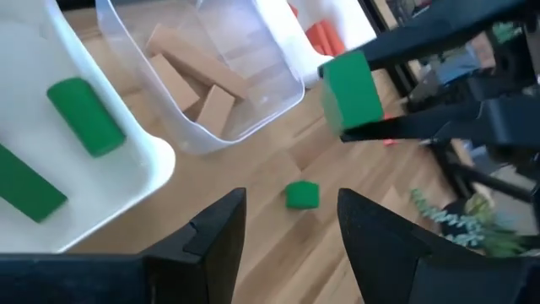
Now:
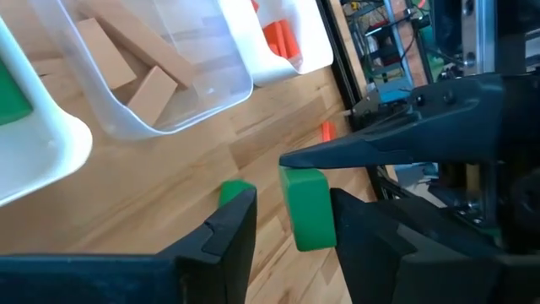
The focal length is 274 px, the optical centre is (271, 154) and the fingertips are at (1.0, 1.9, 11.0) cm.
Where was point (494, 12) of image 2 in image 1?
out of view
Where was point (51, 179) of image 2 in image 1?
[144, 194]
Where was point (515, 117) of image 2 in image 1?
out of view
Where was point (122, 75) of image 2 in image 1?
[188, 97]
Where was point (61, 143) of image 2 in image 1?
[149, 163]
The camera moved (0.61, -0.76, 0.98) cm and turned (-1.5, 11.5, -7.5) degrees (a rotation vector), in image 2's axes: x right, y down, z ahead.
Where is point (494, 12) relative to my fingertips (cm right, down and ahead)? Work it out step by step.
In image 1: out of view, so can't triangulate
Estimated depth ≈ 10.7 cm
Right of the camera = (x − centre x) × depth ÷ focal length = (494 − 271) × 10.7 ÷ 274 = 8.7 cm
Down from the camera = (y − centre y) × depth ÷ focal length = (12 − 154) × 10.7 ÷ 274 = -5.5 cm
From the fingertips = (right, down, depth) − fingertips = (8.7, -5.5, 10.7) − (1.0, 1.9, 11.0) = (7.7, -7.4, -0.3) cm
Between the fingers? no
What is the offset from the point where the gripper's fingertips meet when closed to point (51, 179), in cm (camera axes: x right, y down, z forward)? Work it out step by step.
In image 1: (144, 194)
Lens distortion: small, but there's too little parallax to triangulate reliably
Estimated depth ≈ 15.5 cm
Right of the camera ≈ -12.7 cm
Down from the camera ≈ 1.4 cm
From the fingertips = (right, down, depth) − fingertips = (-12.7, 1.4, 15.5) − (1.0, 1.9, 11.0) = (-13.7, -0.5, 4.5) cm
Between the fingers? no
